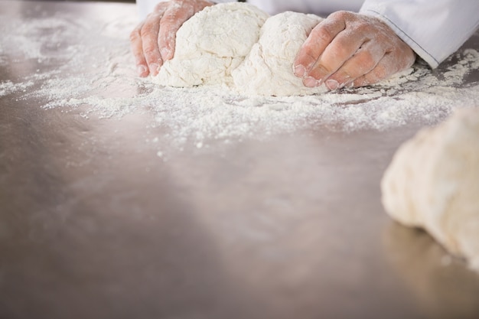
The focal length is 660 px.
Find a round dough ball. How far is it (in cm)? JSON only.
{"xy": [439, 183], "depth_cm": 62.3}
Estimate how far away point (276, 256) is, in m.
0.641
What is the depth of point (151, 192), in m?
0.731
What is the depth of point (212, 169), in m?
0.762
